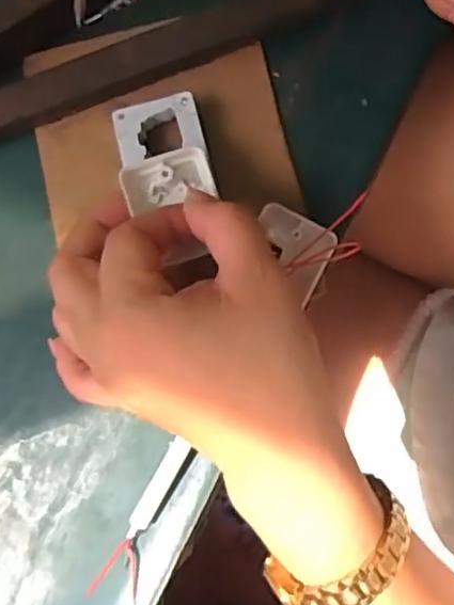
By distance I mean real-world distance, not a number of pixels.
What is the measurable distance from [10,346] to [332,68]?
20.2 centimetres

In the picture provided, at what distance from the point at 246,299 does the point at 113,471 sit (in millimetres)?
118

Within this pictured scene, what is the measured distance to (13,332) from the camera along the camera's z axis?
307 millimetres

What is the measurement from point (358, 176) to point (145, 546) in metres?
0.189

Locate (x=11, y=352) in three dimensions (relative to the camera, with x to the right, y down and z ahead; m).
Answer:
(-0.097, 0.021, 0.306)

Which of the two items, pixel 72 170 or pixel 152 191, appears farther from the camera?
pixel 72 170

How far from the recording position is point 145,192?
10.94 inches

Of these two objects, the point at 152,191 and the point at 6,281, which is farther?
the point at 6,281

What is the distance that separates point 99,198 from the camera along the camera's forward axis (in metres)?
0.304

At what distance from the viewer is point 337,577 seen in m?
0.234

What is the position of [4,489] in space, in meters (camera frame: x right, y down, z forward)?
(-0.094, 0.078, 0.299)

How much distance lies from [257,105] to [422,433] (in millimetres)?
223

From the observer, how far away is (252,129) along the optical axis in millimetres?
296

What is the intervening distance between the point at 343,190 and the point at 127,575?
0.631 feet

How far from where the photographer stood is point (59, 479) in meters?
0.299

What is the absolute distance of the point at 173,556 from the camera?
0.288 m

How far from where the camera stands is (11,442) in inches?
11.86

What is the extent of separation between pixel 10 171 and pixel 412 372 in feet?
0.862

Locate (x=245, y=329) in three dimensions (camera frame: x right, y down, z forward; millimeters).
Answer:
(7, 8, 219)

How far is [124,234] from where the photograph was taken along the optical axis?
0.238 meters
